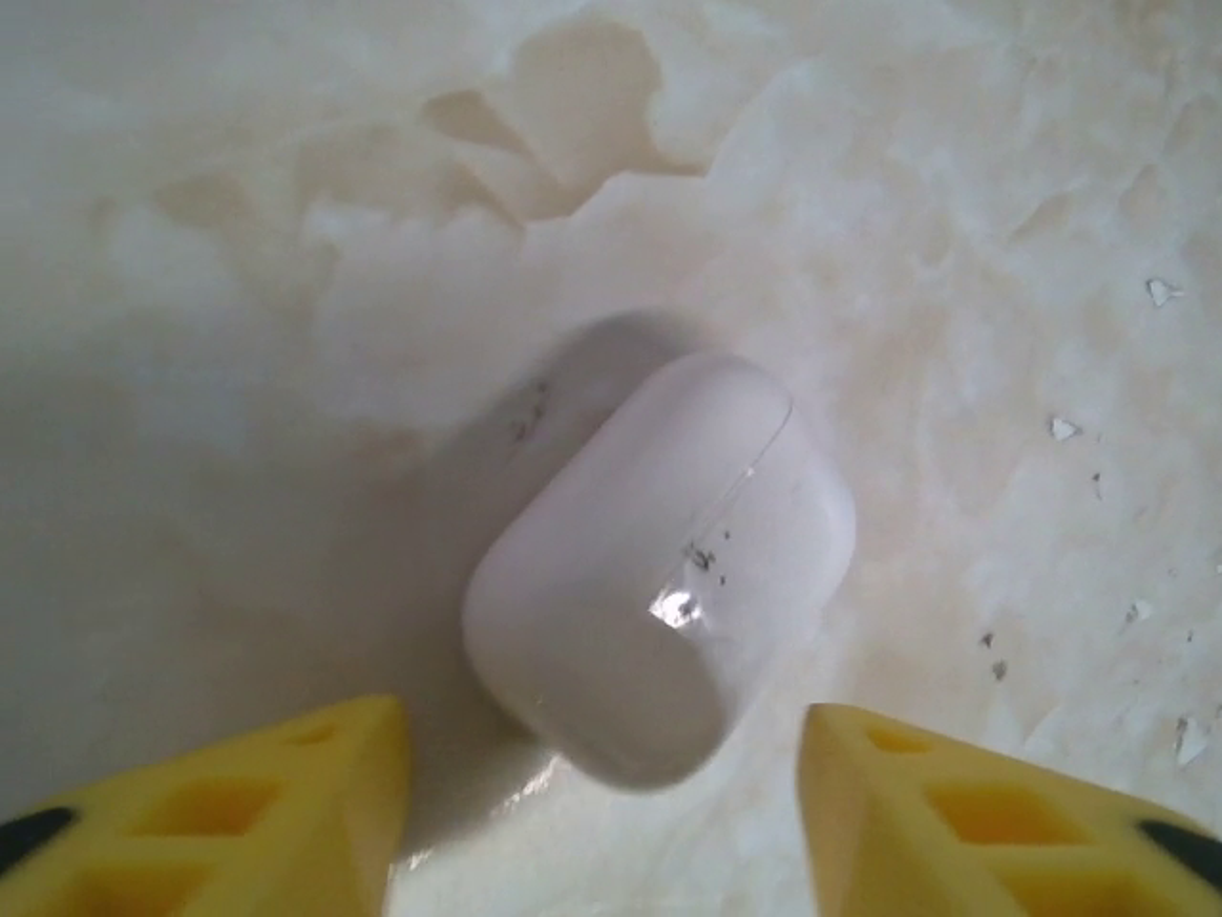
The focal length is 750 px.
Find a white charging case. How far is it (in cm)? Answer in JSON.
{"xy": [631, 612], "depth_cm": 9.4}
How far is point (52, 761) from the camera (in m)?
0.085
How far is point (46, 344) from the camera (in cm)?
8.4
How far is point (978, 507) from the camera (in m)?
0.155
